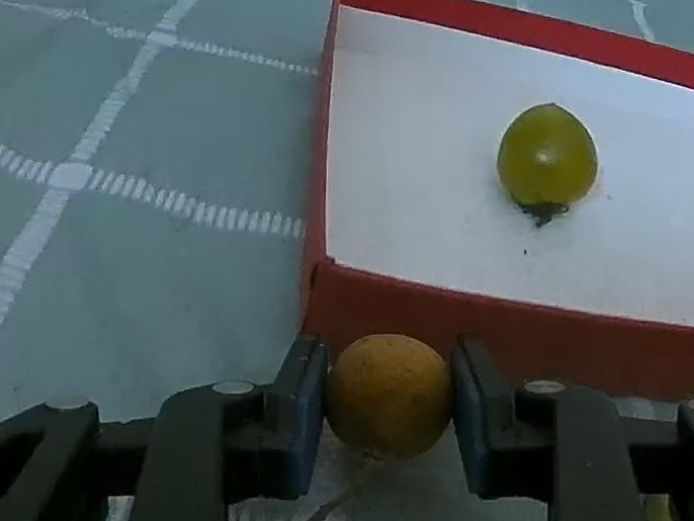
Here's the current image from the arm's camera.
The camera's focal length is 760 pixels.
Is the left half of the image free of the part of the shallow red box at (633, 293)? yes
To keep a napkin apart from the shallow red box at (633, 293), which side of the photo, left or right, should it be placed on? left
